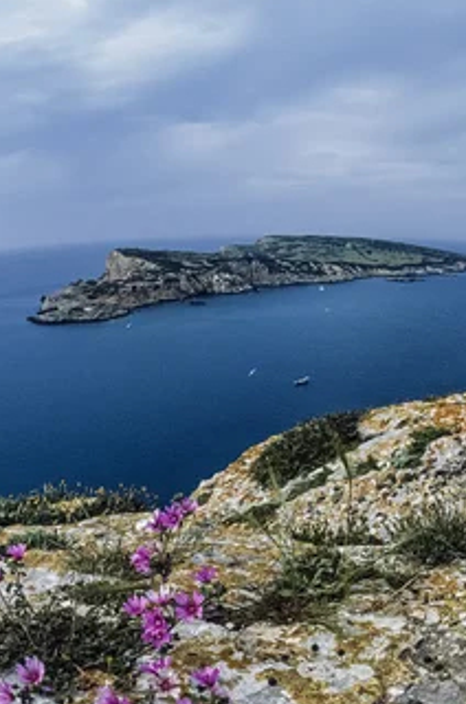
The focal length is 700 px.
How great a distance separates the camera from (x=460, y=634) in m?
5.90

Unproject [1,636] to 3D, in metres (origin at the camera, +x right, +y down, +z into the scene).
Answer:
(-2.11, 2.61, 6.14)

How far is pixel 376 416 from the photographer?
19515mm

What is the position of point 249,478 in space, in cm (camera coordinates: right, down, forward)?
(44, 344, 1828)

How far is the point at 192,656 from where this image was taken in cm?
584

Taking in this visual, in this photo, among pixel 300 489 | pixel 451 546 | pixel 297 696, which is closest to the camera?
pixel 297 696

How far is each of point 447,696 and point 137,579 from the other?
3160 millimetres

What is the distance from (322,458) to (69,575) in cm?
1165

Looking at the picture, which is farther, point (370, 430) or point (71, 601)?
point (370, 430)

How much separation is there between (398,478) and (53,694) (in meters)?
11.0

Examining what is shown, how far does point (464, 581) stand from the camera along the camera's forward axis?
6759 mm

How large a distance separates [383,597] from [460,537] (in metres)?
1.69

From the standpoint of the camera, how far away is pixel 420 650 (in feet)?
19.1

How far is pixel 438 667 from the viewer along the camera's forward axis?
5.64m

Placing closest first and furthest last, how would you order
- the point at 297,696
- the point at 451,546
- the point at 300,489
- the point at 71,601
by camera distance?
the point at 297,696 < the point at 71,601 < the point at 451,546 < the point at 300,489

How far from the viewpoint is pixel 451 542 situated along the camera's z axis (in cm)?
788

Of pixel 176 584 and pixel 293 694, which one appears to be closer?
pixel 293 694

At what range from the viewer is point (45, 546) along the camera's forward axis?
31.1 ft

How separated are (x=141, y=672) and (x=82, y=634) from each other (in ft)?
2.46

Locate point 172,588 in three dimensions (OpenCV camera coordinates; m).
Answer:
(-0.60, 2.36, 6.70)

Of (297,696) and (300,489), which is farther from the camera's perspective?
(300,489)

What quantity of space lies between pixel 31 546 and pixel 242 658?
4.43 m

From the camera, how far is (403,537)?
8143 mm
